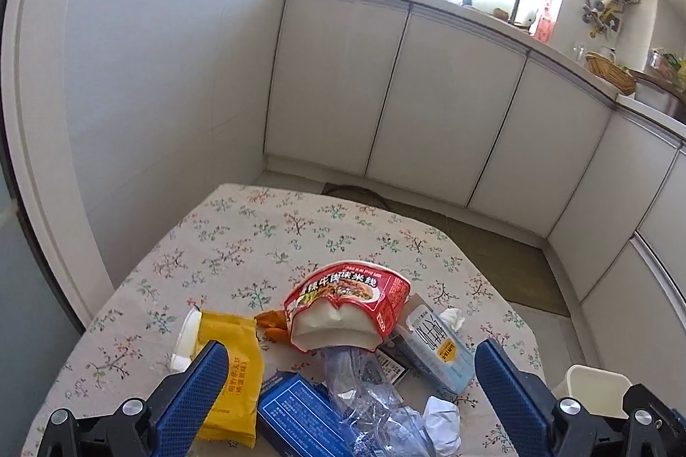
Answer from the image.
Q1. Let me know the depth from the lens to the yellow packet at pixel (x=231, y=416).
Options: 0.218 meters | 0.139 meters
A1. 0.218 meters

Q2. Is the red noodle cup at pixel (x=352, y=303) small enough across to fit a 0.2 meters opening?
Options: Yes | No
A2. Yes

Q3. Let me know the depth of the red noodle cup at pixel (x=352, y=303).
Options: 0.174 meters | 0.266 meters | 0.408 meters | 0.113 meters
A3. 0.266 meters

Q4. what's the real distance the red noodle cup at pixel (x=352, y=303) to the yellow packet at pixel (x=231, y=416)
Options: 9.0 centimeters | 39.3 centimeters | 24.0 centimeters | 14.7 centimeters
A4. 14.7 centimeters

